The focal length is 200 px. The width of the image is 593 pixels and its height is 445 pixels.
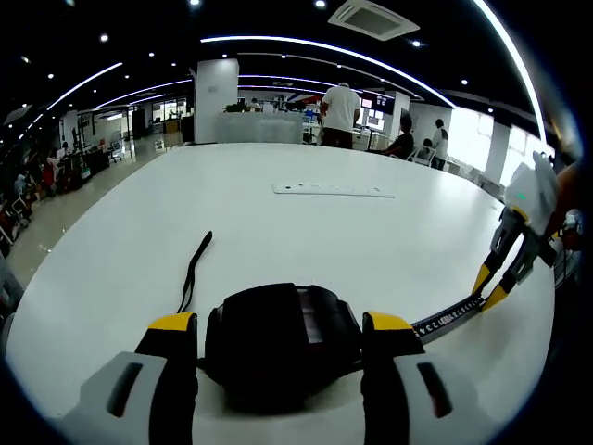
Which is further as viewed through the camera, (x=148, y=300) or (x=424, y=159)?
(x=424, y=159)

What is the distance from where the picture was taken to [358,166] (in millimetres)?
670

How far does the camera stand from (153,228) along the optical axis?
24.9 centimetres

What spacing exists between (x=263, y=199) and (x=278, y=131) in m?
0.730

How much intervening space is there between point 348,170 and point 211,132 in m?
5.700

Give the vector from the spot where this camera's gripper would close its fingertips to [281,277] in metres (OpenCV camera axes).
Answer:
(-0.011, -0.004, 0.086)

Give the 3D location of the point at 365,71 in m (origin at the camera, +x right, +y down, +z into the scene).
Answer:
(2.241, -4.485, 4.034)

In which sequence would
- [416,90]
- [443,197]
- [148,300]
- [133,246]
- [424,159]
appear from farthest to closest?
[416,90] → [424,159] → [443,197] → [133,246] → [148,300]

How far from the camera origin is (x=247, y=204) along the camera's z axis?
1.100ft

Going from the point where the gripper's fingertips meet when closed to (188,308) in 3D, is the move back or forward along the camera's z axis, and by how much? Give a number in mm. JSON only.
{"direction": "forward", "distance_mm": 38}

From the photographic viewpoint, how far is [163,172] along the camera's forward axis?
1.543 feet

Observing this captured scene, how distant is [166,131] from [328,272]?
6194 mm

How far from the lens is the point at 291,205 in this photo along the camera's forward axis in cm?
34.4

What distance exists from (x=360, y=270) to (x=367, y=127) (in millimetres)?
4303

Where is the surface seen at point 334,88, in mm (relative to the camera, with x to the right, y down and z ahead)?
(712, -2108, 2398)

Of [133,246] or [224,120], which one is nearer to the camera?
[133,246]

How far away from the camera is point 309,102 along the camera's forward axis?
5372 mm

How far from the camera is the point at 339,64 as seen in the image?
3.923m

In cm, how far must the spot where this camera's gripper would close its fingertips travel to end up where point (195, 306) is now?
10.2

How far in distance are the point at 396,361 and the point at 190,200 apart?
1.221 feet

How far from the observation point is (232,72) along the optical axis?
435.5 cm

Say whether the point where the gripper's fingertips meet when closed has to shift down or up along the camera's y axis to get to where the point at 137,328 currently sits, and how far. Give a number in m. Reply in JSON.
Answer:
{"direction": "down", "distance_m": 0.036}

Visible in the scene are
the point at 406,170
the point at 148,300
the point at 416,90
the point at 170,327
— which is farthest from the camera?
the point at 416,90

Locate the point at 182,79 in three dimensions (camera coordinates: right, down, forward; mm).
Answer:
(-3216, -4423, 3975)

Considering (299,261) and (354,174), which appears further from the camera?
(354,174)

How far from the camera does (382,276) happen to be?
21.0 cm

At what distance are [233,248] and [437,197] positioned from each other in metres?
0.651
